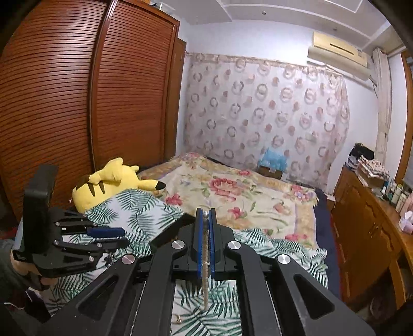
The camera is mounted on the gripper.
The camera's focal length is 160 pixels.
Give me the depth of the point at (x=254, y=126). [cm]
about 194.2 cm
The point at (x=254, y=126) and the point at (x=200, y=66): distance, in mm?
about 1189 mm
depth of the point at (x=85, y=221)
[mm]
about 185 mm
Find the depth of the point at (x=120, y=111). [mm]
about 932 mm
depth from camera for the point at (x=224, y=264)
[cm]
about 7.0 cm
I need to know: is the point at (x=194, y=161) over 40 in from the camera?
yep
